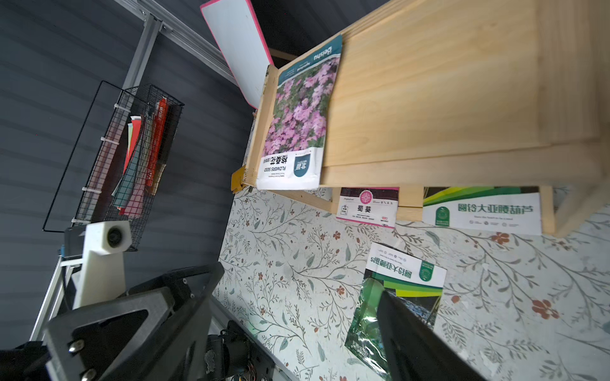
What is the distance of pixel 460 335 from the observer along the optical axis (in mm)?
277

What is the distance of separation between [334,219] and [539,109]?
357 millimetres

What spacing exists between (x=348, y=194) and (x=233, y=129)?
569 millimetres

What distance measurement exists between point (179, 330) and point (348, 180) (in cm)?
16.4

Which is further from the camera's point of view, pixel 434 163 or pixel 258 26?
pixel 258 26

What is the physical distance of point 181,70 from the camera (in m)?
0.688

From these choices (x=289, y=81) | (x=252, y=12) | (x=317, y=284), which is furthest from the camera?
(x=317, y=284)

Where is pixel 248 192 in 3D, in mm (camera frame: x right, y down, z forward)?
(-159, 18, 723)

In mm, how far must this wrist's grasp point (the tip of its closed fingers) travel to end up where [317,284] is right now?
380

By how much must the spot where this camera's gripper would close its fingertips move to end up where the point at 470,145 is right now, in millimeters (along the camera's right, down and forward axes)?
(114, -76, 44)

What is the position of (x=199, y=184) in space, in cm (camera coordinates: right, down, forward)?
(-33.3, -0.6, 74.1)

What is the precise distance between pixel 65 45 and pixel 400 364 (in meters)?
0.822

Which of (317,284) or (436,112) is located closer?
(436,112)

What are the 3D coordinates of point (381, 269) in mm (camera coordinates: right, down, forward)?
(145, 131, 361)

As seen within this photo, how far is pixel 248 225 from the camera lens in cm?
67.8

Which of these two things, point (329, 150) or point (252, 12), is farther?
point (252, 12)

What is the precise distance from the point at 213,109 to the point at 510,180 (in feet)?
2.649

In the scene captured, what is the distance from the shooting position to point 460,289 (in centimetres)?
28.8

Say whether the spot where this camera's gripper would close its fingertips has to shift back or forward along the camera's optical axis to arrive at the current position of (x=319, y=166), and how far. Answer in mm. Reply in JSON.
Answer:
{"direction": "forward", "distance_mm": 124}

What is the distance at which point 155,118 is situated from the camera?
50.8 cm

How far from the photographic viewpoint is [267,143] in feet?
0.983

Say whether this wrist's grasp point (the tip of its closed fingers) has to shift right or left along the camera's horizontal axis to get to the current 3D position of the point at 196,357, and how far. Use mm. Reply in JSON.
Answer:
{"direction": "left", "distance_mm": 38}

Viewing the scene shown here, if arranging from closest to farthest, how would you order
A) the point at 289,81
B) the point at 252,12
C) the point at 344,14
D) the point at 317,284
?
the point at 289,81, the point at 252,12, the point at 317,284, the point at 344,14

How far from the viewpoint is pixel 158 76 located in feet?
2.116

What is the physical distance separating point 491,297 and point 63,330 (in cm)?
43.1

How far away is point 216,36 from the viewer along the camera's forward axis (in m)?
0.608

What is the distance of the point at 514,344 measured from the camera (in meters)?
0.244
